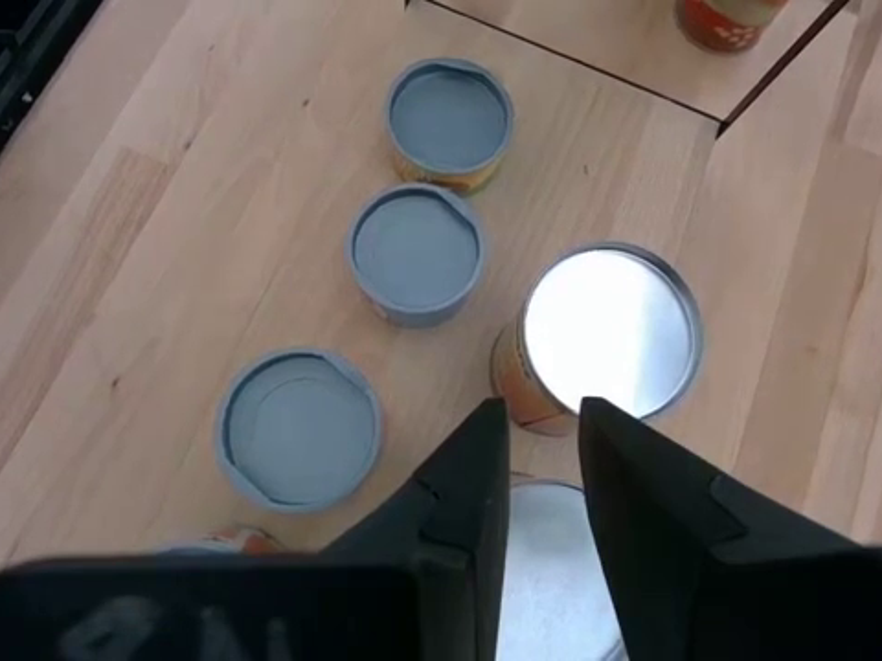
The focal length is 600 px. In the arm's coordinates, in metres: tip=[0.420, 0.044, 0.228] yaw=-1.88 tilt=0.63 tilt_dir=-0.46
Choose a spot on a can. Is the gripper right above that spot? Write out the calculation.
Can: at (451, 109)
Going straight down, the gripper lands at: (474, 469)
Offset right in the image ≈ -0.019 m
Offset up in the image ≈ 0.175 m
Image right, in the arm's axes = (cos(yaw), sin(yaw)) = (cos(-1.88), sin(-1.88)) = (-0.304, -0.953)
Image up, in the arm's axes = (-sin(yaw), cos(yaw)) = (0.953, -0.304)
Move = offset right × image right + offset up × image up = -0.019 × (-0.304, -0.953) + 0.175 × (0.953, -0.304) = (0.173, -0.035) m
Goal = tip + move = (0.420, 0.044) + (0.173, -0.035) = (0.593, 0.009) m
Distance to move = √(0.173² + (-0.035)²) = 0.177 m
Lined up (within 0.02 m)? 0.177 ≥ 0.02, so no
